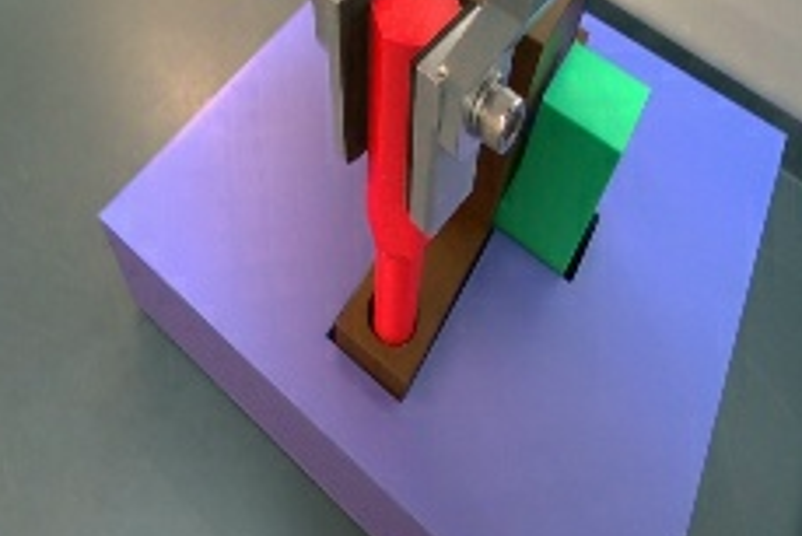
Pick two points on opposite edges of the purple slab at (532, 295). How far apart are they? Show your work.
Actual size ≈ 24.0 cm
Endpoints: (338, 498), (722, 100)
Size in the image = √((722 - 338)² + (498 - 100)²) = 553 px
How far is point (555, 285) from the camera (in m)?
0.22
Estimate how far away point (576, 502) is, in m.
0.18
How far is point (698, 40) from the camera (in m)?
0.06
